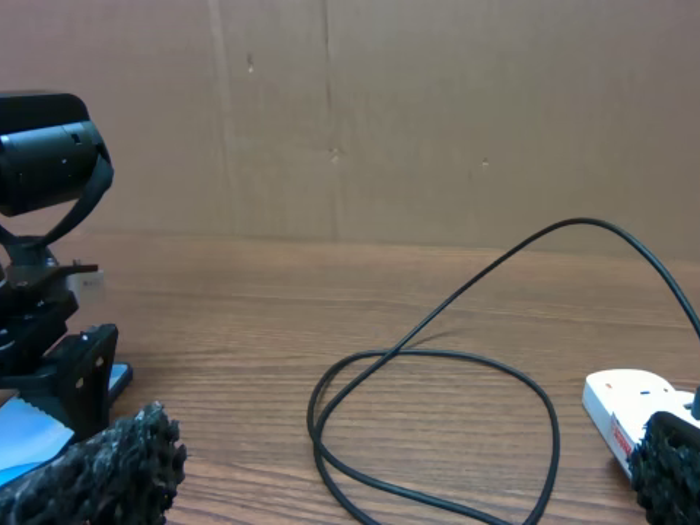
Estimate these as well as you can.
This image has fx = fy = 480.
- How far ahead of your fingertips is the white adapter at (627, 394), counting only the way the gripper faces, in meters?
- Around 0.188 m.
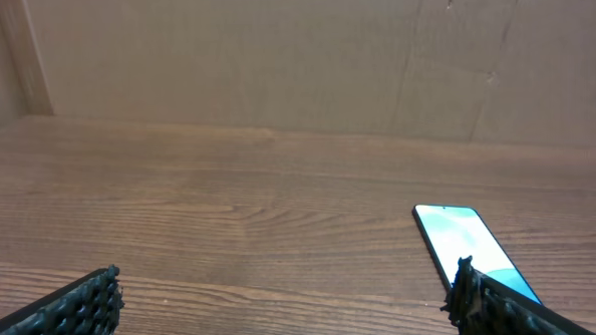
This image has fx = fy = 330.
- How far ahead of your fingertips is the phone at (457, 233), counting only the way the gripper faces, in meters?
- Around 0.226 m.
